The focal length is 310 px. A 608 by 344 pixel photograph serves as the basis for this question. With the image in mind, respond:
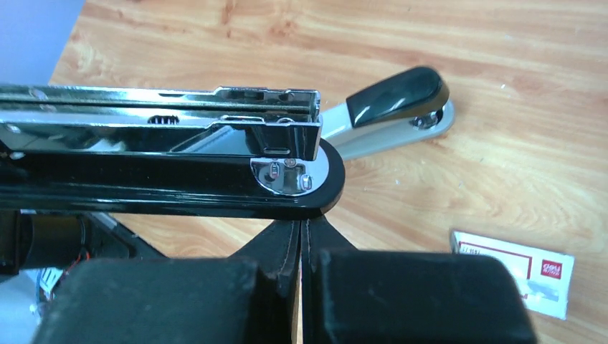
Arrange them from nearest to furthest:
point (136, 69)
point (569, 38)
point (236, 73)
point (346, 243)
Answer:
1. point (346, 243)
2. point (569, 38)
3. point (236, 73)
4. point (136, 69)

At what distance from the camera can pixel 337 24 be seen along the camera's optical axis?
30.2cm

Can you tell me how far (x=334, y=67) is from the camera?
0.962ft

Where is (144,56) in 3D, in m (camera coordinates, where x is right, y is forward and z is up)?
(-0.213, 0.416, 0.154)

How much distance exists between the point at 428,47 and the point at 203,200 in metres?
0.241

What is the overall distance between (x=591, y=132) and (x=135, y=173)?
0.887 ft

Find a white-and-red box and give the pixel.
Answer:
(513, 272)

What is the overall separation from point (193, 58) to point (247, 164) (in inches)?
12.93

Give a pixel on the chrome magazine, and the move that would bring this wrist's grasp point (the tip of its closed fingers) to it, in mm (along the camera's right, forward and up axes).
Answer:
[165,125], offset (-36, -56, 32)

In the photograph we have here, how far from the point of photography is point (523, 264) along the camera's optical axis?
195mm

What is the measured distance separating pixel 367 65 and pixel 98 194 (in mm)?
244

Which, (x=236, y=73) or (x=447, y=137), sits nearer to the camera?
(x=447, y=137)

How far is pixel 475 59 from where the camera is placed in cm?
24.3

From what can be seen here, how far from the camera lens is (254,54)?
0.337 metres

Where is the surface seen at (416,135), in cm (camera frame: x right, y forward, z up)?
(9.2, 24.3, 2.7)

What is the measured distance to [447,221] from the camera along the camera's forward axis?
22.8cm

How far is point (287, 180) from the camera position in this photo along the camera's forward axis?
0.346 ft

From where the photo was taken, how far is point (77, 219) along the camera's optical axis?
369 millimetres

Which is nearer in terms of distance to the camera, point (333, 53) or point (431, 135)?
point (431, 135)
